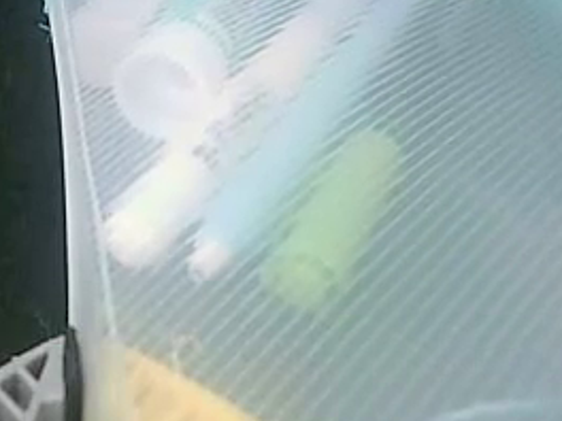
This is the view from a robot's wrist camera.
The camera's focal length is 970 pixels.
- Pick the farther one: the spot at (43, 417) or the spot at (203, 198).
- The spot at (203, 198)
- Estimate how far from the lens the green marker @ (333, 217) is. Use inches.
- ~9.1 inches
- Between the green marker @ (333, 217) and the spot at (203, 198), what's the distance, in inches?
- ~1.2 inches
